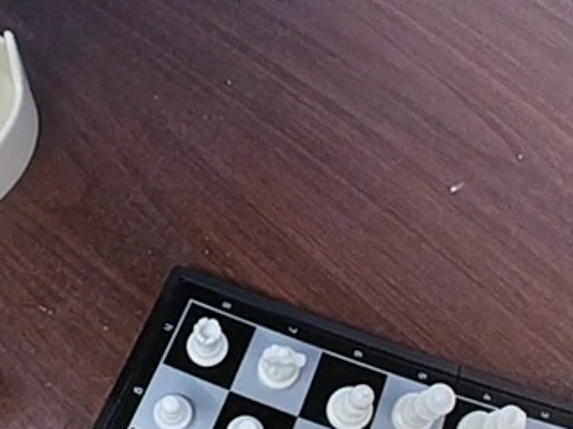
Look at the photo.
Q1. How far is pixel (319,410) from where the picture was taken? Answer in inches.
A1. 10.0

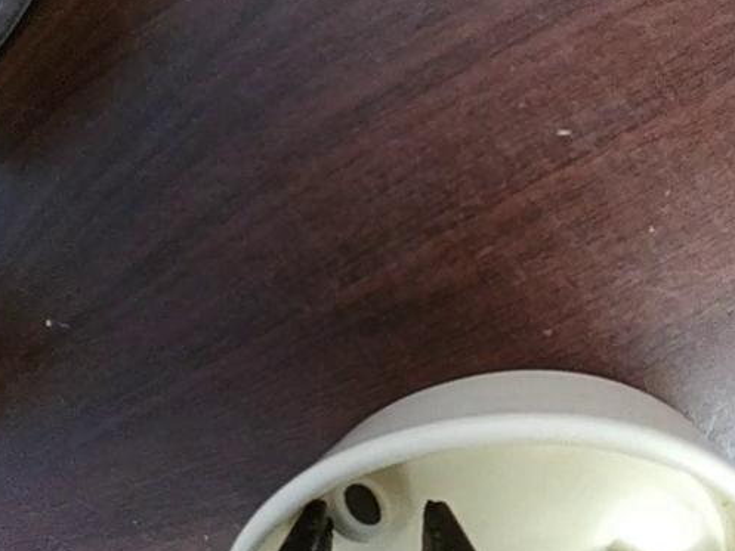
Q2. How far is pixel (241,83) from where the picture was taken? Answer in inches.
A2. 4.9

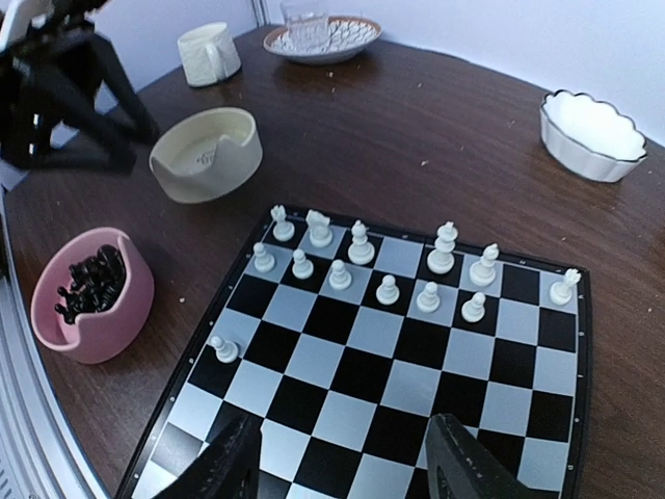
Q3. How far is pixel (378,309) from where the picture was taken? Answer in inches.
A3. 9.4

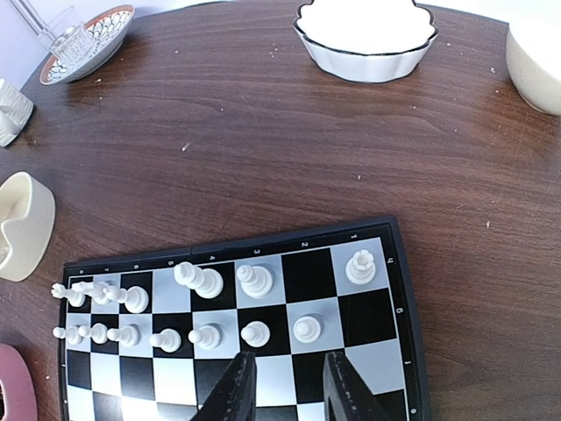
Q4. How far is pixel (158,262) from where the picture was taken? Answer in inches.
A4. 8.0

